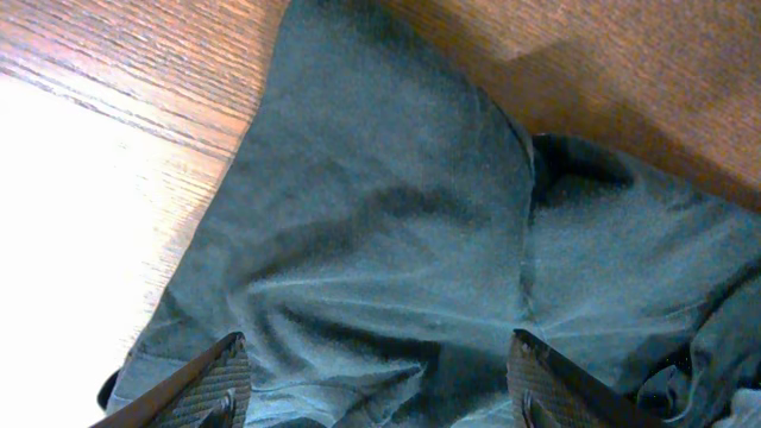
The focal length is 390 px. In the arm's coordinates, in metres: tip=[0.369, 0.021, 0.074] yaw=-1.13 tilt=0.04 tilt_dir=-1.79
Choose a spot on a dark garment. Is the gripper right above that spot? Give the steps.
Dark garment: at (410, 232)
Spot straight below the gripper: (375, 225)
Error right in the picture ≈ 0.013 m
Error up in the picture ≈ -0.002 m
Picture right, in the arm's axes = (cos(yaw), sin(yaw)) = (cos(-1.13), sin(-1.13)) = (0.427, -0.904)
Picture up, in the arm's axes = (-sin(yaw), cos(yaw)) = (0.904, 0.427)
Move = error right · picture right + error up · picture up = 0.013 · (0.427, -0.904) + (-0.002) · (0.904, 0.427) = (0.004, -0.013) m
Goal = tip + move = (0.369, 0.021) + (0.004, -0.013) = (0.373, 0.008) m
Length of the move = √(0.004² + (-0.013)²) = 0.014 m
Lined up (within 0.02 m)? 0.014 < 0.02, so yes
